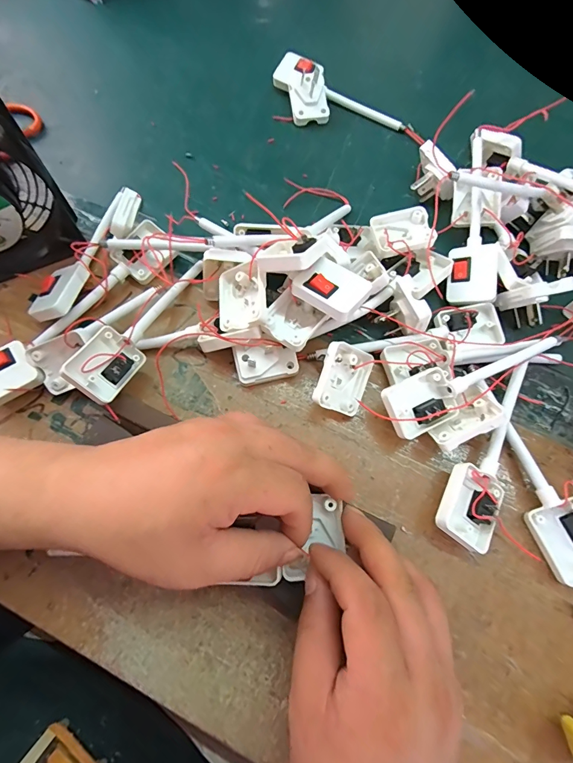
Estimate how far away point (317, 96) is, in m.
0.382
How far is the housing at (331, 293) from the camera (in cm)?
26.1
